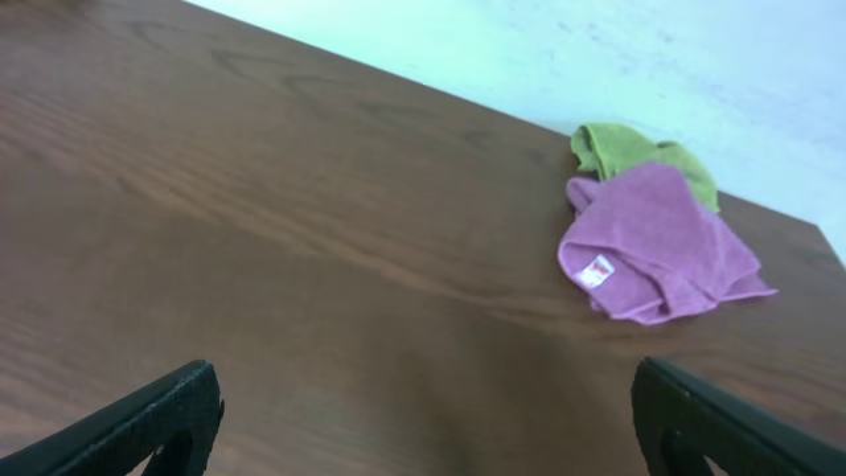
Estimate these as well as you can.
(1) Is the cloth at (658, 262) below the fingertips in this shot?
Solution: No
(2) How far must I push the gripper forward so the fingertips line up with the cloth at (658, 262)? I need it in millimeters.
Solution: 289 millimeters
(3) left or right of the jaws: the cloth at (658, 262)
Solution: Right
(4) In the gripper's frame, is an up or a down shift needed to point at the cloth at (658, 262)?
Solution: Down
